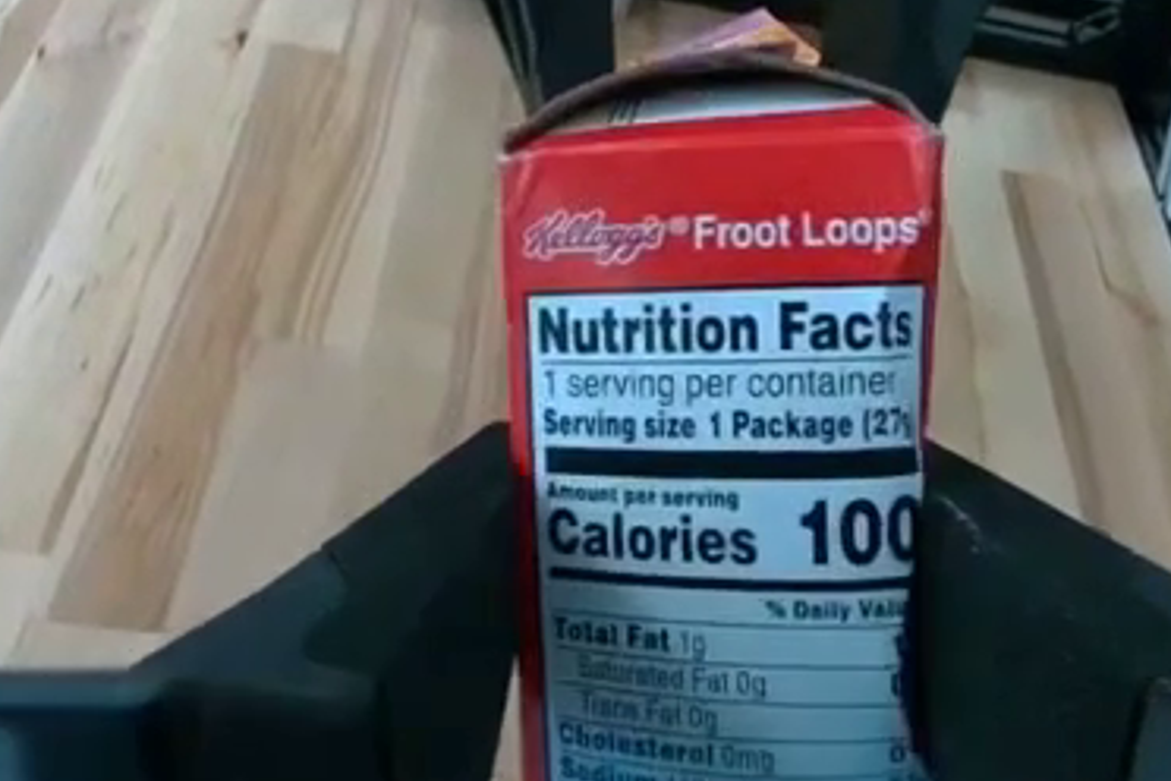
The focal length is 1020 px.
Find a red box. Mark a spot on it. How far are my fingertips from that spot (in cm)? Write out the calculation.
Where the fingertips would meet: pixel (708, 474), depth ≈ 11.0 cm
Red box: pixel (722, 181), depth ≈ 8.7 cm
Forward = object depth - fingertip depth = 8.7 - 11.0 = -2.3 cm
Right of the fingertips ≈ -0.1 cm
Down from the fingertips ≈ -2.9 cm
Straight-line distance = √(forward² + right² + down²) = √((-2.3)² + (-0.1)² + (-2.9)²) = 3.7 cm
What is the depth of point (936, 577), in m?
0.085
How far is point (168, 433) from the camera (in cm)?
37.9
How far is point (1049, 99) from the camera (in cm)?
60.1
